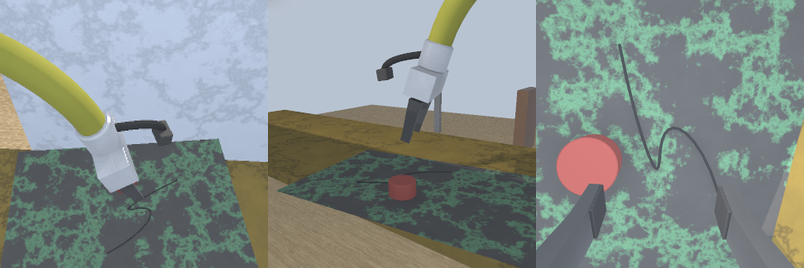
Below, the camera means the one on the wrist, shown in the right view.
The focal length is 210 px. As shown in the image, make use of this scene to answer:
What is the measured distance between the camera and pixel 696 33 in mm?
222

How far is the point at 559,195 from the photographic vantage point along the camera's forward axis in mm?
223

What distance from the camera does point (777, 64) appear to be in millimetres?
234

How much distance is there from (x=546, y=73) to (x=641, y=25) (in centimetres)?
11.0

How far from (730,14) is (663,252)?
0.276 metres

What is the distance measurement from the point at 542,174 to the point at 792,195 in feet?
0.939

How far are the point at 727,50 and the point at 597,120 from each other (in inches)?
6.28

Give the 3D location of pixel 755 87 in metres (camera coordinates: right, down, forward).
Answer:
(0.095, -0.052, 0.234)

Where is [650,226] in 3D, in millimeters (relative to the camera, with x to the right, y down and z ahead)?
(-23, 106, 238)

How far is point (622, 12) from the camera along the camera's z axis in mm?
212

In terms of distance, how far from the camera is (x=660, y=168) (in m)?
0.232

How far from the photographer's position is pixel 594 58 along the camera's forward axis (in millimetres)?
213

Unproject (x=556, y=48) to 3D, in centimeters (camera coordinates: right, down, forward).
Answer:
(-11.6, -8.7, 20.9)

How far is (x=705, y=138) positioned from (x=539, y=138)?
17.8cm

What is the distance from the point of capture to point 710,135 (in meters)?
0.234

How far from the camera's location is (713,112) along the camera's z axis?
0.762ft

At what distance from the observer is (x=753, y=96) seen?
235 millimetres
